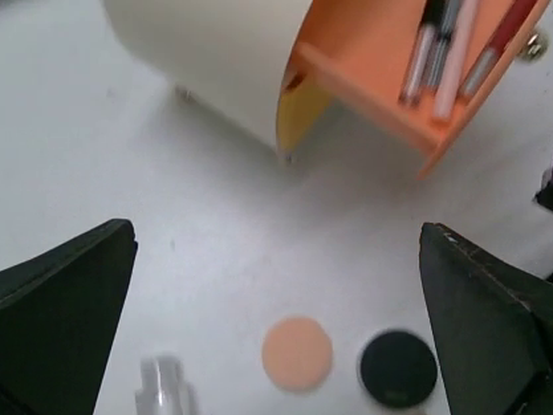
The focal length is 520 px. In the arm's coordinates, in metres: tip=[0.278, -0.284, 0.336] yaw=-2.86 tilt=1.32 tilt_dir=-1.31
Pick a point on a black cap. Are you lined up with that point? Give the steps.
Black cap: pixel (398, 369)
Spot straight below the gripper: (262, 354)
Offset right in the picture ≈ 0.108 m
Offset up in the picture ≈ -0.014 m
Picture right, in the arm's axes = (cos(yaw), sin(yaw)) = (cos(-2.86), sin(-2.86)) = (-0.961, -0.278)
Picture up, in the arm's axes = (-sin(yaw), cos(yaw)) = (0.278, -0.961)
Move = offset right × picture right + offset up × picture up = 0.108 × (-0.961, -0.278) + (-0.014) × (0.278, -0.961) = (-0.108, -0.017) m
New position = tip + move = (0.278, -0.284) + (-0.108, -0.017) = (0.170, -0.301) m
Distance to move = √((-0.108)² + (-0.017)²) = 0.109 m
Lined up (within 0.02 m)? 0.109 ≥ 0.02, so no
